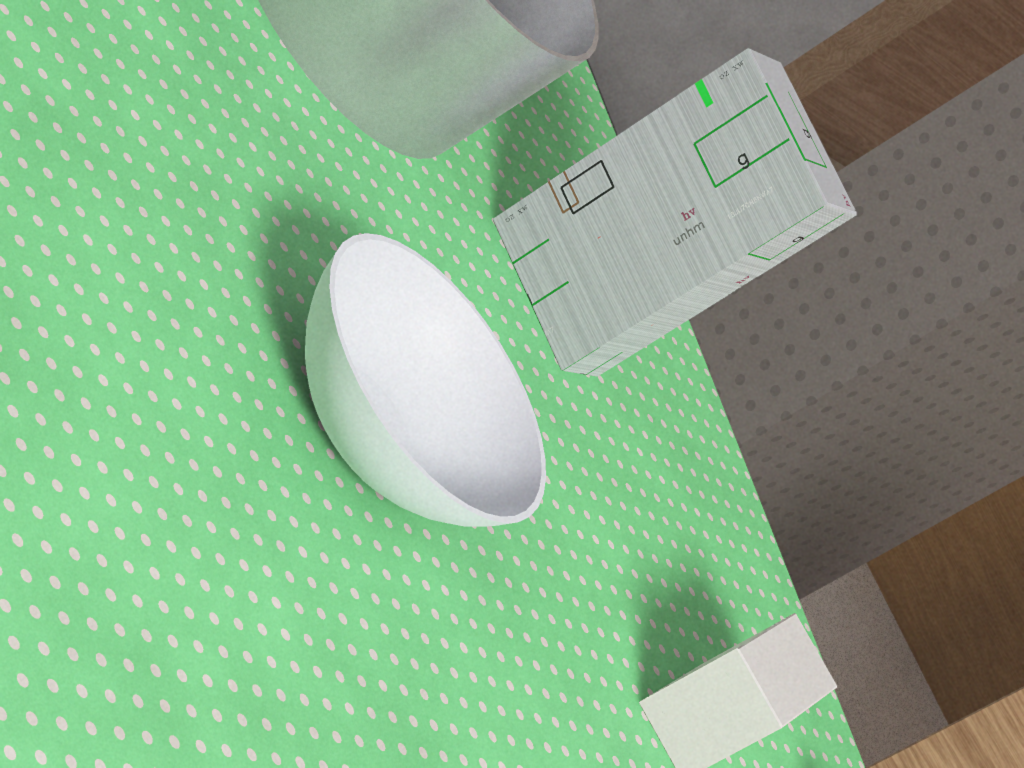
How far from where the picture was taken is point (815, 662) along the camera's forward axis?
1.20m

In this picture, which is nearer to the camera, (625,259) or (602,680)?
(602,680)

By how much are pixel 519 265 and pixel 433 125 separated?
0.310ft

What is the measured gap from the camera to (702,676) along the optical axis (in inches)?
45.07

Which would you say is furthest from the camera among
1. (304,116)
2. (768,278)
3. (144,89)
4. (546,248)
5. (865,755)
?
(865,755)

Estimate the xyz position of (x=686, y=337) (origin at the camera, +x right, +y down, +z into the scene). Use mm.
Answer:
(99, -26, 1443)

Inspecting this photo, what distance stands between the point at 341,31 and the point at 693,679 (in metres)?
0.35

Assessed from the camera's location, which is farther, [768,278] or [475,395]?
[768,278]

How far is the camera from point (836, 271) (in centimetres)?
269.5

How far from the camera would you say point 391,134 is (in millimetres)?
1240

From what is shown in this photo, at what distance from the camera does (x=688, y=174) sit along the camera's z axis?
1250 mm

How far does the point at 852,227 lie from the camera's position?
269.6cm

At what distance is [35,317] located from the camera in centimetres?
92.7

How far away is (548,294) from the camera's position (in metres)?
1.28

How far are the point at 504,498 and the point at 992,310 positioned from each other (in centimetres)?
161.3

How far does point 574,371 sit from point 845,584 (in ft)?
9.51

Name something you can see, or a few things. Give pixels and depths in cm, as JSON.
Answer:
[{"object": "box", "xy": [673, 214], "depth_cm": 125.3}]

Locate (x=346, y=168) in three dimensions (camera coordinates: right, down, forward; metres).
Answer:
(-0.078, -0.102, 1.199)
